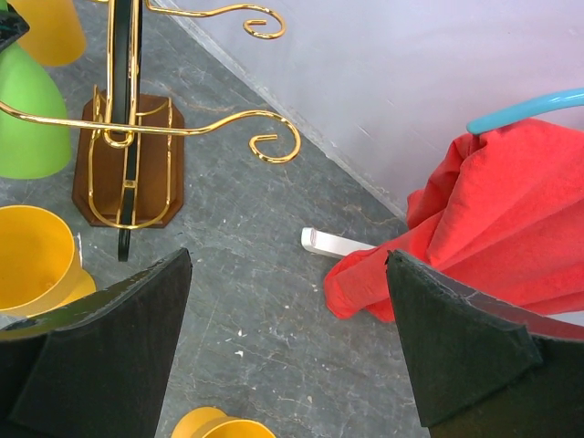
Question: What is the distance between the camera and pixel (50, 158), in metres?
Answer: 0.339

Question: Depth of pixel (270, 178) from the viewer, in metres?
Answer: 0.574

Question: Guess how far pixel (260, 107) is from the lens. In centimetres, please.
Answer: 62.2

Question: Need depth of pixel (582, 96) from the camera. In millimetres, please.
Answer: 204

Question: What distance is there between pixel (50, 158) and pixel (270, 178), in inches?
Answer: 12.1

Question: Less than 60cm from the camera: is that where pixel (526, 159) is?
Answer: Yep

